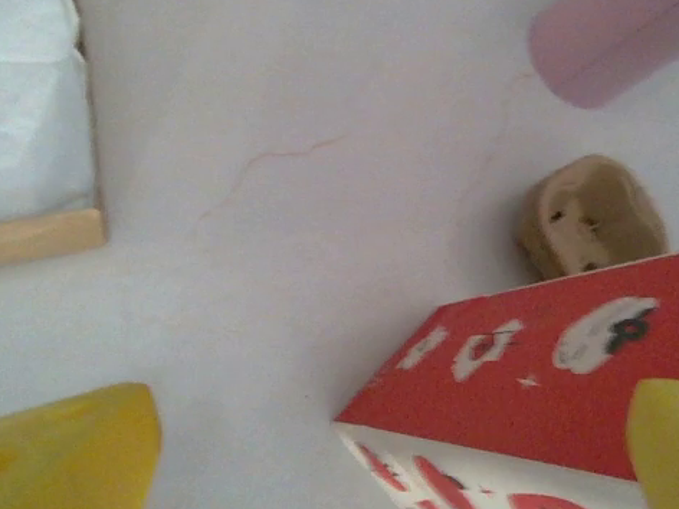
To bring the tool in line with the napkin box at 0,84, nudge it left.
Ignoring sideways offset, the napkin box at 0,84 is ahead of the fingertips along the gripper's axis by twenty-three centimetres.
